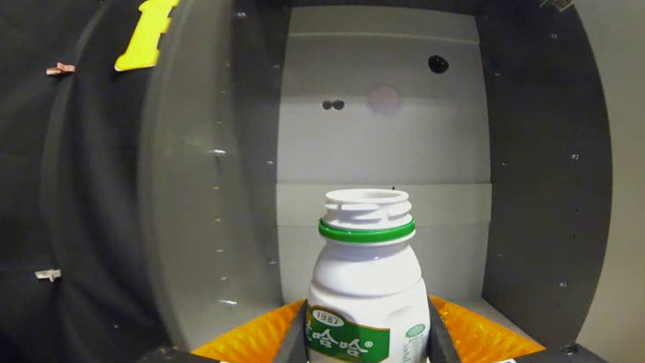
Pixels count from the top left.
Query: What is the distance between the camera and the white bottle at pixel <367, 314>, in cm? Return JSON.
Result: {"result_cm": 9.9}
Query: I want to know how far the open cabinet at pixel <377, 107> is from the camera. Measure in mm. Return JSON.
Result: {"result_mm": 442}
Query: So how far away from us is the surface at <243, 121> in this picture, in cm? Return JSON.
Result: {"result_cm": 30.4}
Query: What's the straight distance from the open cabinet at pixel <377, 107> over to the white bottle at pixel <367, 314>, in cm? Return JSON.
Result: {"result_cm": 40.1}
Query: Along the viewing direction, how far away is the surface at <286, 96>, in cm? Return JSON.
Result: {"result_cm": 45.3}
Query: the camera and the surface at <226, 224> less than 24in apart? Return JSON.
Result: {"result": true}
